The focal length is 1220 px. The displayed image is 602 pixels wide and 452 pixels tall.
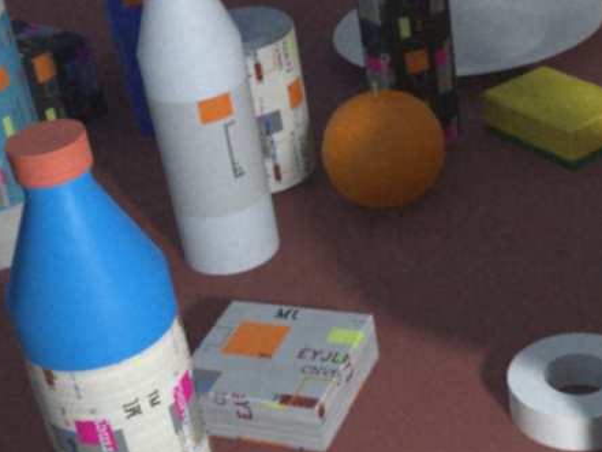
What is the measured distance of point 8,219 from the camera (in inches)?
30.61

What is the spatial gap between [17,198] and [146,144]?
167 millimetres

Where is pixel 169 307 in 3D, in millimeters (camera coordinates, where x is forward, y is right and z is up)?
(476, -51, -32)

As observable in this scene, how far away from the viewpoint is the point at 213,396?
1.950 ft

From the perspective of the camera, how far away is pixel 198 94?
684 mm

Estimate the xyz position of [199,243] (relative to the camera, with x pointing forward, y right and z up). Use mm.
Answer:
(736, -61, -11)

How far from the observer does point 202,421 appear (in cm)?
51.0

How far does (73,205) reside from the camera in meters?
0.447

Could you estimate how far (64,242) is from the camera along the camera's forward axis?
0.447m

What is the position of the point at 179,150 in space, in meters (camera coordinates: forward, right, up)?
(0.704, -0.070, 0.043)

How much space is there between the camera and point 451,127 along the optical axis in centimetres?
82.8

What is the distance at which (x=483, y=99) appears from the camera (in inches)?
32.97

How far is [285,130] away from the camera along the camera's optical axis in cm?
79.9
